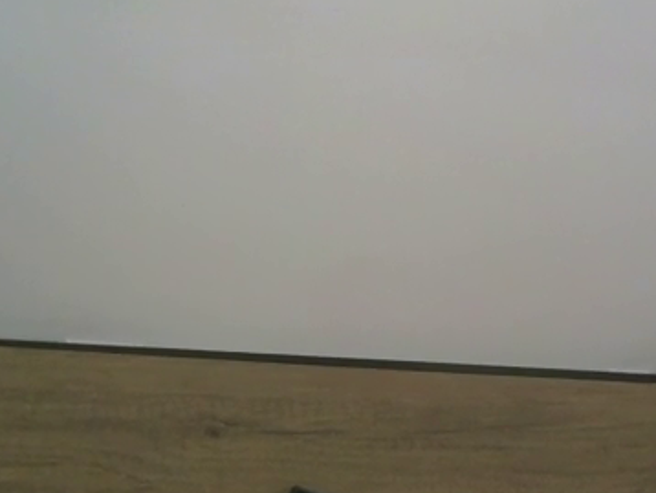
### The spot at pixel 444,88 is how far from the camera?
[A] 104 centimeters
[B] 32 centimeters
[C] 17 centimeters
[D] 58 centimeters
D

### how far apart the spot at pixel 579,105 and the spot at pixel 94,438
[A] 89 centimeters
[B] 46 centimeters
B

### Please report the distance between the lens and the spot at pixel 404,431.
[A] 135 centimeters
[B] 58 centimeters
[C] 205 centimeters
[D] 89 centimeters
B

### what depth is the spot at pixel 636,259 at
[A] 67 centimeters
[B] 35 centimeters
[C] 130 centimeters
A

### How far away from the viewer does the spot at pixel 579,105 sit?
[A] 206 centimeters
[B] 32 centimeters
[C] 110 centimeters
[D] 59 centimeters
D

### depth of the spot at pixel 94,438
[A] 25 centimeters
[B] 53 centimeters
B

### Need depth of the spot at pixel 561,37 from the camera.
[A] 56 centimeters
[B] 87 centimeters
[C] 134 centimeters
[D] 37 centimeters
A

